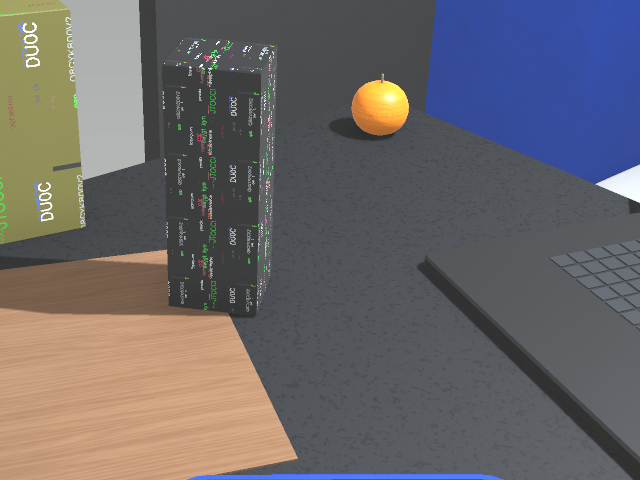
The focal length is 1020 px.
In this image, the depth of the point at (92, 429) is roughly 0.7 meters.
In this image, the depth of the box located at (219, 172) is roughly 0.7 meters.
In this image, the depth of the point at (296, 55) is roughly 2.2 meters.
